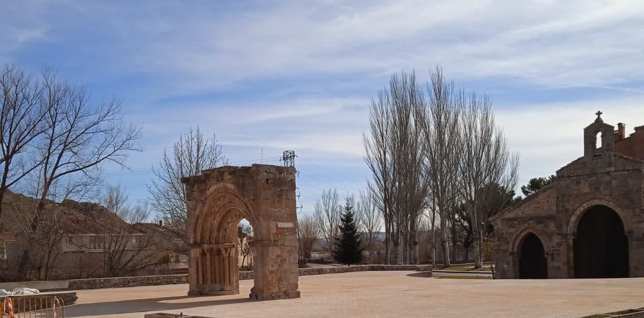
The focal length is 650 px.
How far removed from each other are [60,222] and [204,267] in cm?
1280

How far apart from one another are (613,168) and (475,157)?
14.3m

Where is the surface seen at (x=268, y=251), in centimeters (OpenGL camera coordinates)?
(-144, -247, -1744)

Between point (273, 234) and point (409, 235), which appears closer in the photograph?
point (273, 234)

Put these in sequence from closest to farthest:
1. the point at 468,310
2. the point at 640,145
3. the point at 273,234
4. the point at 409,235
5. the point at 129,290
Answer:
1. the point at 468,310
2. the point at 273,234
3. the point at 129,290
4. the point at 640,145
5. the point at 409,235

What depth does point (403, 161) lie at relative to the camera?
43094 millimetres

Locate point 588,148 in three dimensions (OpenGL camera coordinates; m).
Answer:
(12.55, 0.48, -30.66)

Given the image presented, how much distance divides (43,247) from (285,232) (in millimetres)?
16523

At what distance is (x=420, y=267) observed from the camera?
31.9 metres

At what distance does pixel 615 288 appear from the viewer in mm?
17766

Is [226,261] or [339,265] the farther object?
[339,265]

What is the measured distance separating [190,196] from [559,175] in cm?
1927

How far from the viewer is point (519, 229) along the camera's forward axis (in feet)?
108

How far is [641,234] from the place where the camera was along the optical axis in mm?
28047

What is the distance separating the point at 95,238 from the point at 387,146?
62.7 ft

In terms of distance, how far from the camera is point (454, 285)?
70.2ft

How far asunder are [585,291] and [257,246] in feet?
28.3

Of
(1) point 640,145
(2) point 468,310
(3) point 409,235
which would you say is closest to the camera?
(2) point 468,310

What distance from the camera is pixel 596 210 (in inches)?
1216

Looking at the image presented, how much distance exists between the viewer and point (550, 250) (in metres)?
31.4

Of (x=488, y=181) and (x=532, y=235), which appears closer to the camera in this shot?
(x=532, y=235)

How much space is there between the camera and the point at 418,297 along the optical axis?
16.5m

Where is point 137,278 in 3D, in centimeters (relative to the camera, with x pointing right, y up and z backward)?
(-724, -468, -2562)
